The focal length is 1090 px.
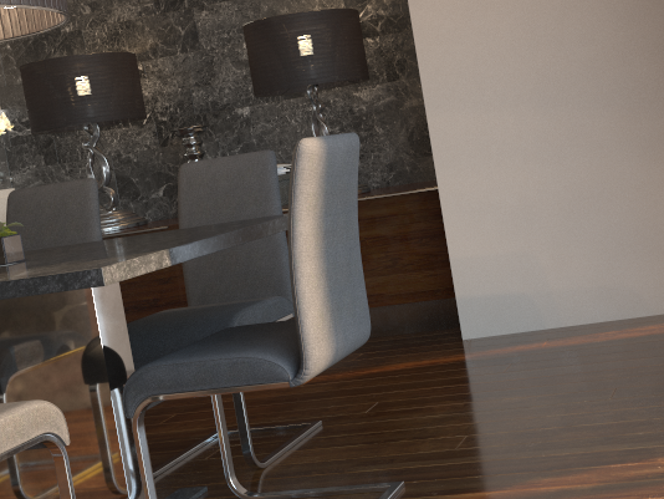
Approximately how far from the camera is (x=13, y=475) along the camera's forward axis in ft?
10.3

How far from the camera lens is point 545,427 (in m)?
3.29

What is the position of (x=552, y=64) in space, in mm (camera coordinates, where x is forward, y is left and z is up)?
(4630, -948, 801)

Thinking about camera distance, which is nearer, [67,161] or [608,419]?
[608,419]

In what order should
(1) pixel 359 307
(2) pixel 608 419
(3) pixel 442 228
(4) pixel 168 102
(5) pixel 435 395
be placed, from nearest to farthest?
(1) pixel 359 307 < (2) pixel 608 419 < (5) pixel 435 395 < (3) pixel 442 228 < (4) pixel 168 102

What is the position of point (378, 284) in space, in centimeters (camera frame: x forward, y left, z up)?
(532, -23, -17)

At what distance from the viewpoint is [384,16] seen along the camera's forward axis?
230 inches

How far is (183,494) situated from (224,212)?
0.99 m

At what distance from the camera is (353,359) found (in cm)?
496

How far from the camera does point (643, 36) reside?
14.7 feet

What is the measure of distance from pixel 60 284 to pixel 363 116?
3.68 m

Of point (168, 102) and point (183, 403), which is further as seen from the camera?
point (168, 102)

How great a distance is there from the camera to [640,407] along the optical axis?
3294mm

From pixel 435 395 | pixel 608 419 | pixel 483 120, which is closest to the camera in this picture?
pixel 608 419

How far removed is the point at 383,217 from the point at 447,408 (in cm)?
166

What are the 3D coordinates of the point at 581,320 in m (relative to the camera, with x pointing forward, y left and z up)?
(4.74, -1.09, -0.32)

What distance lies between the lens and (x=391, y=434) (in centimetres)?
357

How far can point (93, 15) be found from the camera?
650 centimetres

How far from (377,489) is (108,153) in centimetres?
401

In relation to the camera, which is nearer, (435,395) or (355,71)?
(435,395)

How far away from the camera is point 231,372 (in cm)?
268

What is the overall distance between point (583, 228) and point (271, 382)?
2.41 m

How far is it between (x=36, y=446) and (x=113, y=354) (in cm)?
41
